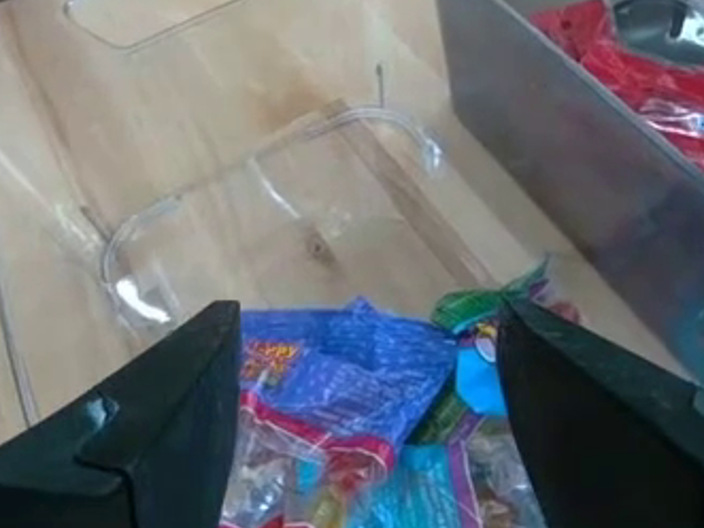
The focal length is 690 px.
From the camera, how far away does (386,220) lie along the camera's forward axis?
27.3 centimetres

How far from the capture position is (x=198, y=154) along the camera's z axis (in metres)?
0.302

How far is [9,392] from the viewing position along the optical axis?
251 millimetres

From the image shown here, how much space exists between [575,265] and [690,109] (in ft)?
0.240

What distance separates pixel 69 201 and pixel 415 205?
0.150 meters

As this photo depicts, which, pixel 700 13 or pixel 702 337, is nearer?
pixel 702 337

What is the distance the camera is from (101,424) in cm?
6.6

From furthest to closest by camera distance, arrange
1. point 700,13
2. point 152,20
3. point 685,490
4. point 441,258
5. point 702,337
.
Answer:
point 700,13, point 441,258, point 152,20, point 702,337, point 685,490

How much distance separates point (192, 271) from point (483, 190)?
11.9cm

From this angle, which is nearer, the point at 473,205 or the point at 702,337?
the point at 702,337

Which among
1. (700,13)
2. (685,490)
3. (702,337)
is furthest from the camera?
(700,13)

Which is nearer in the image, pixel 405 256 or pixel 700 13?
pixel 405 256

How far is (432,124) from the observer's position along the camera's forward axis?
0.296m

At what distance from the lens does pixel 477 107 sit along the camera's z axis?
0.888ft

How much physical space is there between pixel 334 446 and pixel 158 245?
0.127 m

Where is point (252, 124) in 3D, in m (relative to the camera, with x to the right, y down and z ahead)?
(-0.045, -0.063, 0.308)

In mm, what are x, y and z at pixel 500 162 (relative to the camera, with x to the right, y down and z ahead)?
(59, -41, 277)

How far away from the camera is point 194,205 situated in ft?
0.943

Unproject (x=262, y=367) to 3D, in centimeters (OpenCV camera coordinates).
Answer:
(-2.7, 3.1, 21.3)

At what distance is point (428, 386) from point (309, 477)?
1.59 inches

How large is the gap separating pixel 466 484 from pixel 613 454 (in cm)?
11.1

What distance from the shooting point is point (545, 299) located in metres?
0.242

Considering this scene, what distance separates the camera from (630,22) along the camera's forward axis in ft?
1.013
